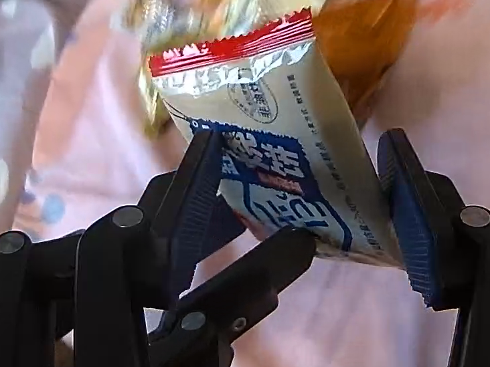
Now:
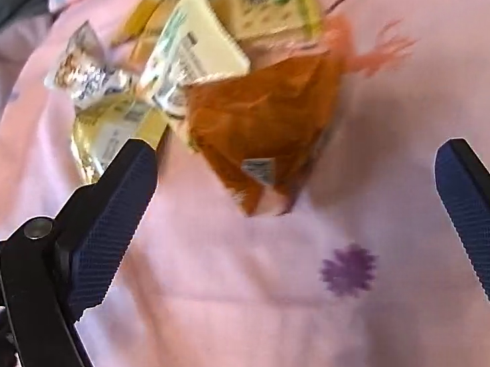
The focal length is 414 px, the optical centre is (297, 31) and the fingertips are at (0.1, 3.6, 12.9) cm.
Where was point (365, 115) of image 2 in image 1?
[429, 56]
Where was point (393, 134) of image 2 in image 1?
[453, 74]
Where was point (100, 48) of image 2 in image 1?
out of view
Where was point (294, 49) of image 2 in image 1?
out of view
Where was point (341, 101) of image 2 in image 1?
[408, 41]
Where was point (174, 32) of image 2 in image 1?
out of view
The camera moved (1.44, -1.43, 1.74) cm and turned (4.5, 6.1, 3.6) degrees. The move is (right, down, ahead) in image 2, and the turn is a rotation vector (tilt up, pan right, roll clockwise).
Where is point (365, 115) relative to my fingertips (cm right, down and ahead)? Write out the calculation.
In image 1: (429, 56)
Lens distortion: small
Corrected for the turn = (429, 56) rotated by (-4.5, -6.1, -3.6) degrees = (385, 81)
Shift in y = 81 - 115 = -34 px
Pixels from centre = 81 - 31 = 50 px
Depth = (focal length * move down - pixels from centre * move ahead) / shift = (414 * (-1.43) - 50 * 1.74) / (-34) = (-592.02 - 87) / (-34) = -679.02 / (-34) = 20.0 cm
Right of the camera = (x - centre x) * depth / focal length = (365 - 297) * 20.0 / 414 = 3.3 cm
Down from the camera = (y - centre y) * depth / focal length = (115 - 31) * 20.0 / 414 = 4.1 cm
Offset = (right, down, depth) - fingertips = (3.3, 4.1, 20.0) - (0.1, 3.6, 12.9) = (3.2, 0.5, 7.1) cm
Between the fingers? no
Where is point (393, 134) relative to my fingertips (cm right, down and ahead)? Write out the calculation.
In image 1: (453, 74)
Lens distortion: small
Corrected for the turn = (453, 74) rotated by (-4.5, -6.1, -3.6) degrees = (409, 97)
Shift in y = 97 - 134 = -37 px
Pixels from centre = 97 - 31 = 66 px
Depth = (focal length * move down - pixels from centre * move ahead) / shift = (414 * (-1.43) - 66 * 1.74) / (-37) = (-592.02 - 114.84) / (-37) = -706.86 / (-37) = 19.1 cm
Right of the camera ≈ 4.6 cm
Down from the camera ≈ 4.9 cm
Offset = (right, down, depth) - fingertips = (4.6, 4.9, 19.1) - (0.1, 3.6, 12.9) = (4.5, 1.3, 6.2) cm
Between the fingers? no
